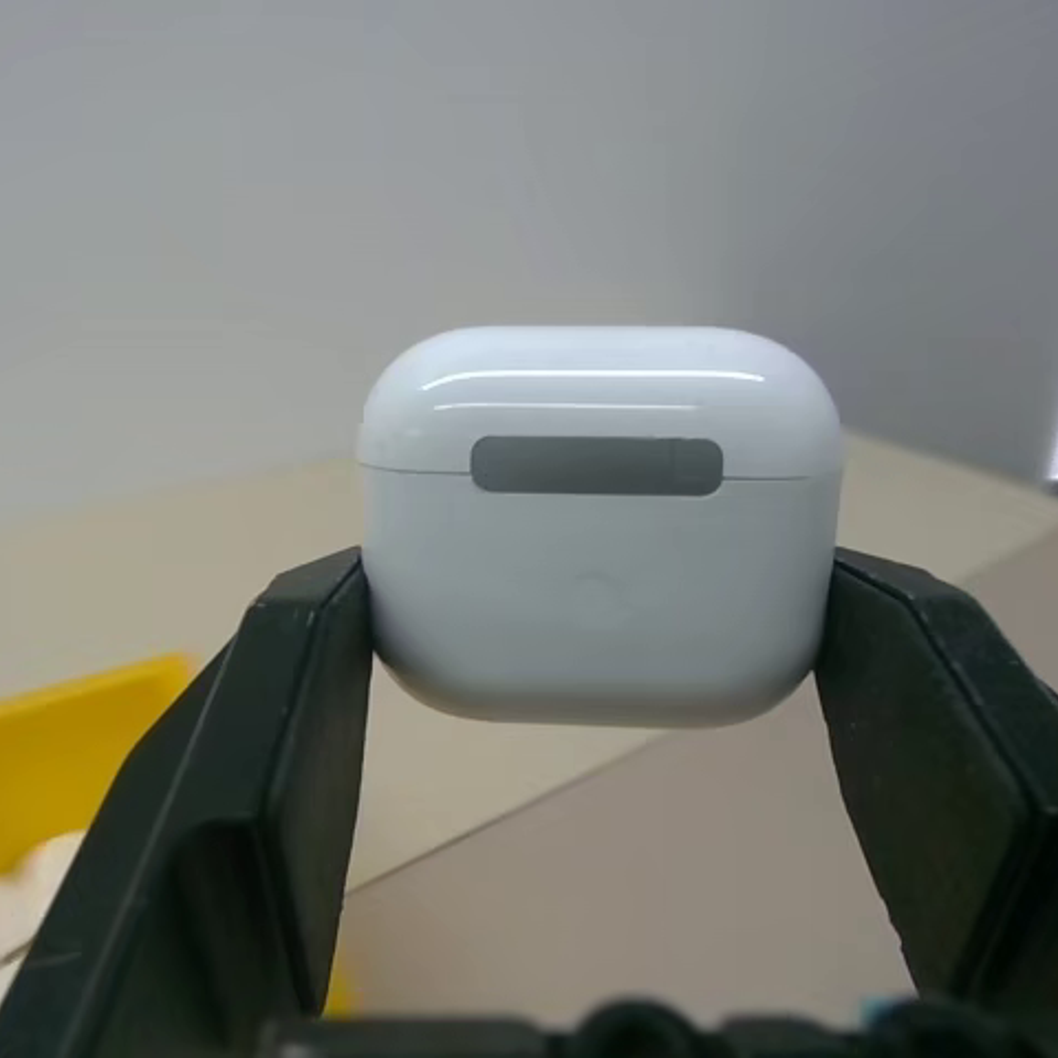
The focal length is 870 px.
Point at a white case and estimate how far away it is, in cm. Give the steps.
Position in the image: (605, 501)
Opposite edges: (366, 527), (834, 527)
Apparent size = 834 - 366 = 468 px
Physical size ≈ 4.7 cm
Distance = focal length × physical size / apparent size = 870 × 4.7 / 468 = 8.7 cm
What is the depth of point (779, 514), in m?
0.084
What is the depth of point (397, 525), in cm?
8.8
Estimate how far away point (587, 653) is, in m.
0.088
